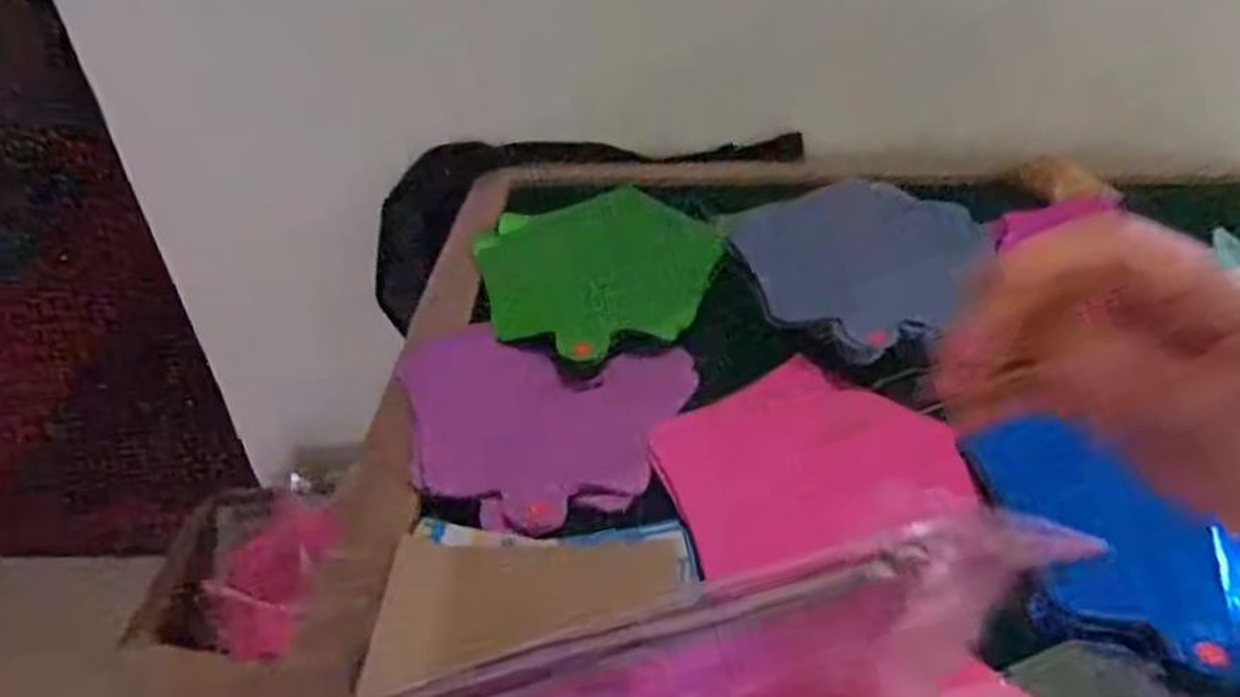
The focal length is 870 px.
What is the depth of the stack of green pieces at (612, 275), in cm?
81.6
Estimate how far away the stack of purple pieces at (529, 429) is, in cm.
67.0
